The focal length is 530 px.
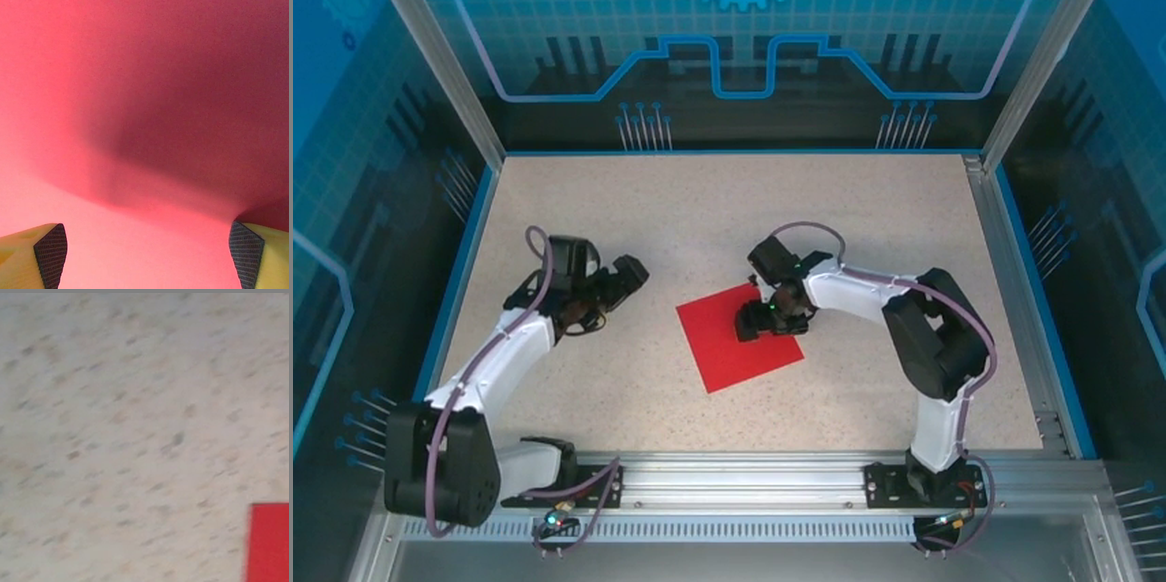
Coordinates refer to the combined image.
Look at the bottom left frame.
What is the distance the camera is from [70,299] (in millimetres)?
186

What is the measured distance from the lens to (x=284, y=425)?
0.229m

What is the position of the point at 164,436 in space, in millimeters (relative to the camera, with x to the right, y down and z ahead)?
(8, 0, 206)

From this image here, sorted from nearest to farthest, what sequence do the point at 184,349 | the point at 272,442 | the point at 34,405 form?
1. the point at 34,405
2. the point at 184,349
3. the point at 272,442

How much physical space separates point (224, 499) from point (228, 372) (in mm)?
53

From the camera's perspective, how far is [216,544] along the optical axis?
221 mm

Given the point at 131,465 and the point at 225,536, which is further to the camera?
the point at 225,536

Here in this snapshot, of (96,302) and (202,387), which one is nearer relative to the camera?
(96,302)

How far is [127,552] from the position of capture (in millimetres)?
204

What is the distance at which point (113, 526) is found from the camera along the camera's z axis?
201 mm

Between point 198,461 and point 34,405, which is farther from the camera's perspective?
point 198,461

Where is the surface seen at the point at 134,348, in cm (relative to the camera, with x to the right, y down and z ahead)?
(-0.3, -3.3, 19.7)

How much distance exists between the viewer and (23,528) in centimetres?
18.8

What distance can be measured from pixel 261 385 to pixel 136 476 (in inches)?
2.62

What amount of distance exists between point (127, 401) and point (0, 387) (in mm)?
44

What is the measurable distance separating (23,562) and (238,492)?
8.8 cm

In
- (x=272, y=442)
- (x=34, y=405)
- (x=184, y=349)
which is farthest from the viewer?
(x=272, y=442)

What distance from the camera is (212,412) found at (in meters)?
0.213

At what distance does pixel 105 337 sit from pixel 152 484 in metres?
0.058

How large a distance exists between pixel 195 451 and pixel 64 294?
0.077m

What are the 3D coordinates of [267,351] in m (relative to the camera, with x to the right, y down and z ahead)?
(0.053, -0.037, 0.222)

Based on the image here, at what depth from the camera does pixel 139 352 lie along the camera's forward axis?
0.650 ft

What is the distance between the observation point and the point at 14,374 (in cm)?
18.1
